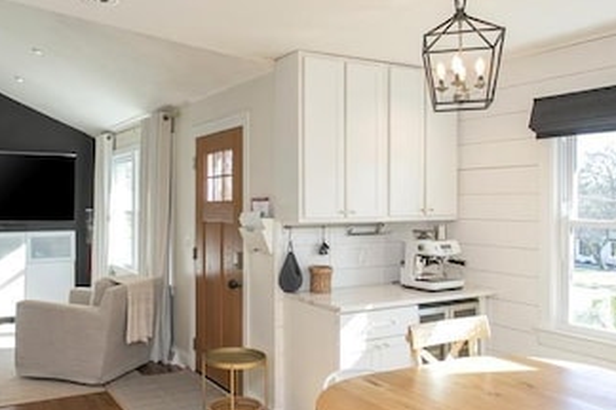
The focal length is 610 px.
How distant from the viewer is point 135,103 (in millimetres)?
5706

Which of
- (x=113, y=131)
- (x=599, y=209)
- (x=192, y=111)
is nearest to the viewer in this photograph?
(x=599, y=209)

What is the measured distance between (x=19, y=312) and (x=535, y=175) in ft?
13.4

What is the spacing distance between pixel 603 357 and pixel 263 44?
262 centimetres

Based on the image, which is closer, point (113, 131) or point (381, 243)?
point (381, 243)

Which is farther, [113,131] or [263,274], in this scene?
[113,131]

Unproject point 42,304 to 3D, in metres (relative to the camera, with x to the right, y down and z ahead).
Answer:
(-2.18, 0.82, 4.85)

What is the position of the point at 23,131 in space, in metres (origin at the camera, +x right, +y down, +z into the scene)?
(-3.75, -0.96, 7.72)

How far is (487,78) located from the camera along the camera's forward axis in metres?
2.31

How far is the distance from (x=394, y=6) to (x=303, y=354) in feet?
7.03

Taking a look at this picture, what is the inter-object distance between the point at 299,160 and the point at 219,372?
6.83ft

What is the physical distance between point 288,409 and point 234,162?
70.5 inches

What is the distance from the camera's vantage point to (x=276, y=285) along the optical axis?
3994 mm

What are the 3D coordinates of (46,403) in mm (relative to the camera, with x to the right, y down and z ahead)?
(-1942, 1468, 4406)

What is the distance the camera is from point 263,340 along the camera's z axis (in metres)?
4.15

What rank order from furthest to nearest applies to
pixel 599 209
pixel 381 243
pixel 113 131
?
pixel 113 131 → pixel 381 243 → pixel 599 209

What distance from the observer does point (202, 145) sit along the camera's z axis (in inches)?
199

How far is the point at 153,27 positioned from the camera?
10.5ft

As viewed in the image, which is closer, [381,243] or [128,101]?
[381,243]

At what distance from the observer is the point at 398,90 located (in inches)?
161

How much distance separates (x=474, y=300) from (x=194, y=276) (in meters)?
2.37

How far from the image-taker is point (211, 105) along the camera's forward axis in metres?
4.90

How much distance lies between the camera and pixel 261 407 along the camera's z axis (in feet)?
13.0
